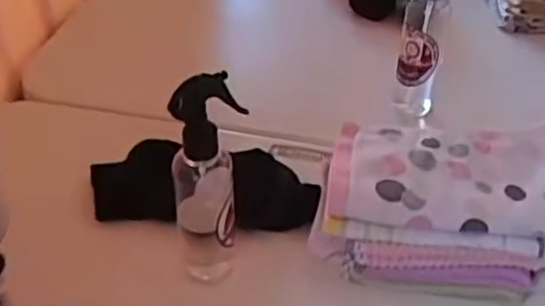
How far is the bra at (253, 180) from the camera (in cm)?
65.0
